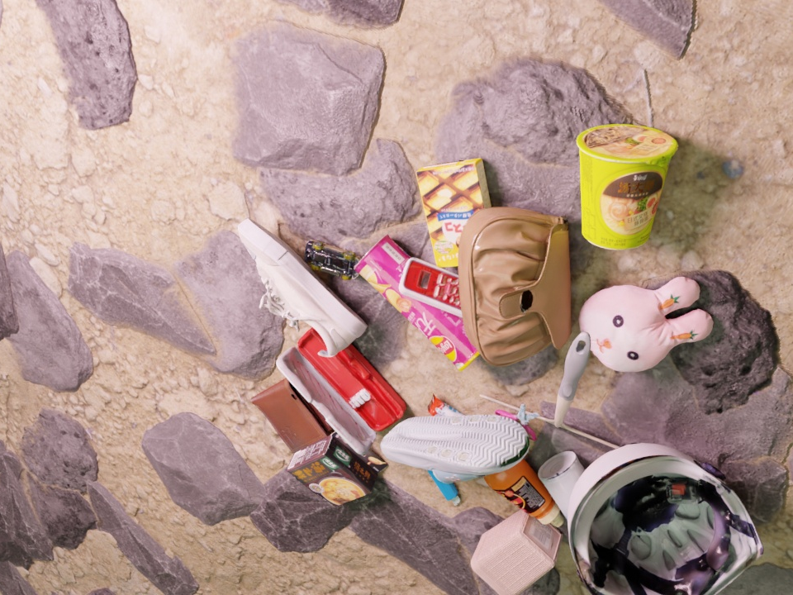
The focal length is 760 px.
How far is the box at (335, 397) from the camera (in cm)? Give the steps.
Edge pixels: (302, 335), (389, 427)
Real size across the view ≈ 19.6 cm
Size in the image = √((389 − 302)² + (427 − 335)²) = 127 px
Distance = focal length × real size / size in the image = 760 × 19.6 / 127 = 117.3 cm
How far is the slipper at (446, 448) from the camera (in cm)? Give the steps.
Edge pixels: (379, 445), (530, 445)
Real size across the view ≈ 22.0 cm
Size in the image = 530 − 379 = 151 px
Distance = focal length × real size / size in the image = 760 × 22.0 / 151 = 110.7 cm
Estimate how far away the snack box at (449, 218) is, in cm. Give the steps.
Edge pixels: (436, 164), (455, 267)
Real size across the view ≈ 14.1 cm
Size in the image = √((455 − 436)² + (267 − 164)²) = 105 px
Distance = focal length × real size / size in the image = 760 × 14.1 / 105 = 102.1 cm
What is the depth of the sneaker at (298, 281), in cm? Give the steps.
Edge pixels: (236, 225), (353, 341)
Real size across the view ≈ 24.5 cm
Size in the image = √((353 − 236)² + (341 − 225)²) = 165 px
Distance = focal length × real size / size in the image = 760 × 24.5 / 165 = 112.8 cm
